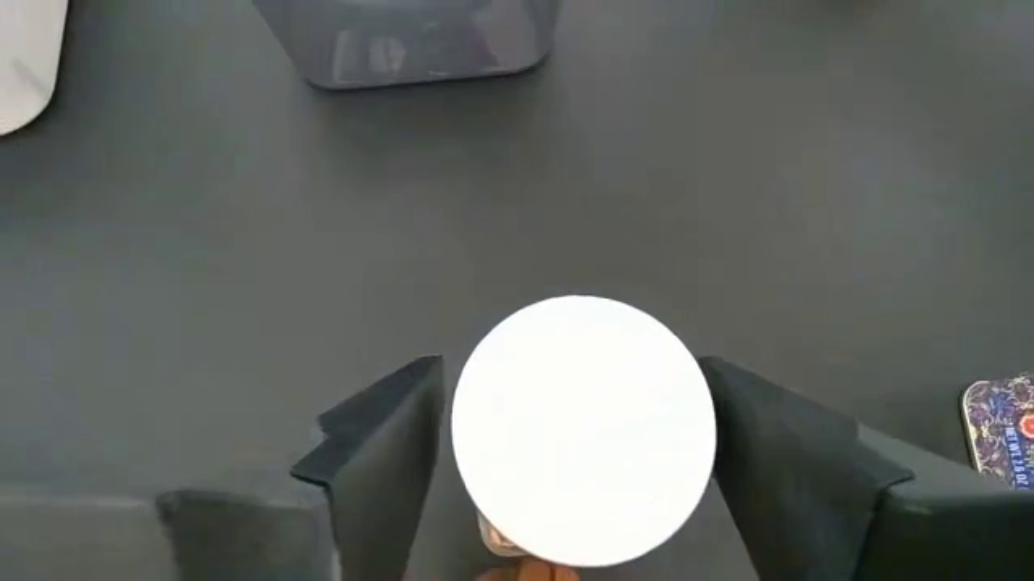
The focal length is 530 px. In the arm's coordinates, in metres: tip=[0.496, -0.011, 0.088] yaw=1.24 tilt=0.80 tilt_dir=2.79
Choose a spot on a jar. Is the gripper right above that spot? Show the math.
Jar: at (584, 428)
Where the gripper would land: (569, 387)
Offset right in the picture ≈ 0.000 m
Offset up in the picture ≈ -0.013 m
Picture right, in the arm's axes = (cos(yaw), sin(yaw)) = (cos(1.24), sin(1.24)) = (0.325, 0.946)
Picture up, in the arm's axes = (-sin(yaw), cos(yaw)) = (-0.946, 0.325)
Move = offset right × picture right + offset up × picture up = 0.000 × (0.325, 0.946) + (-0.013) × (-0.946, 0.325) = (0.012, -0.004) m
Goal = tip + move = (0.496, -0.011) + (0.012, -0.004) = (0.508, -0.015) m
Distance to move = √(0.012² + (-0.004)²) = 0.013 m
Lined up (within 0.02 m)? 0.013 < 0.02, so yes
